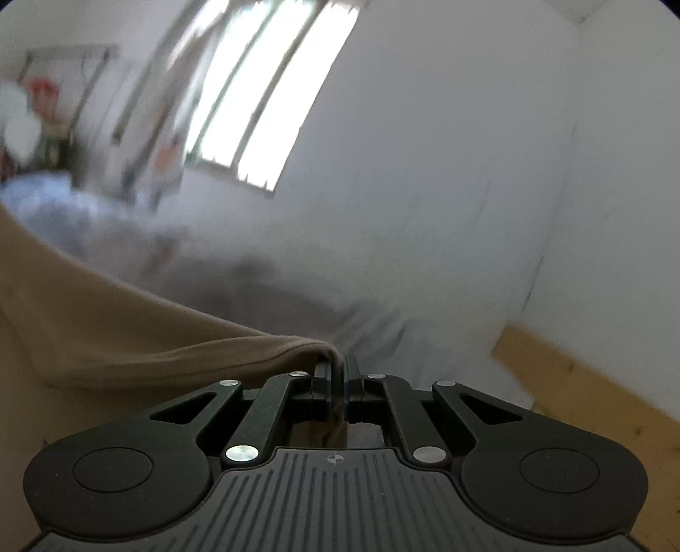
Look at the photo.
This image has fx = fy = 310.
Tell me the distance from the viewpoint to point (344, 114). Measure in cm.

111.0

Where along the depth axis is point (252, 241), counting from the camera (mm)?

1160

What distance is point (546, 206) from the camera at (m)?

1.129

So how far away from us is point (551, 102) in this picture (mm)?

1064

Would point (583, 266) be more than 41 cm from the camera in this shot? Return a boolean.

True

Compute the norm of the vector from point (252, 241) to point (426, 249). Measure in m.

0.651

